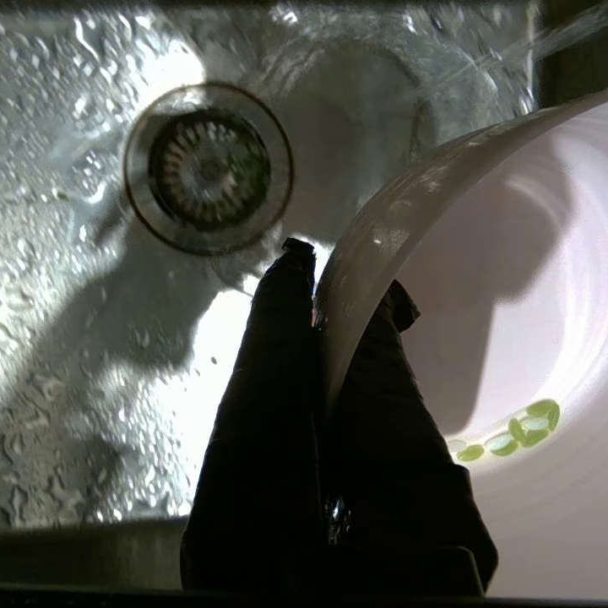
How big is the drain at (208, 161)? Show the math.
True size ≈ 12.0 cm
Opposite edges: (208, 85), (208, 253)
Size in pixels = 253 - 85 = 168 px
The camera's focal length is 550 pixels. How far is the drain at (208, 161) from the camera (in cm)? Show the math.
Depth = focal length · true size / size in pixels = 550 · 12.0 / 168 = 39.3 cm
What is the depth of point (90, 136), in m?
0.39
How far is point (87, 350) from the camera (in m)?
0.42
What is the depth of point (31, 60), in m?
0.38
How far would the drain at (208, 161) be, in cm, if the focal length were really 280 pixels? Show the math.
Depth = focal length · true size / size in pixels = 280 · 12.0 / 168 = 20.0 cm
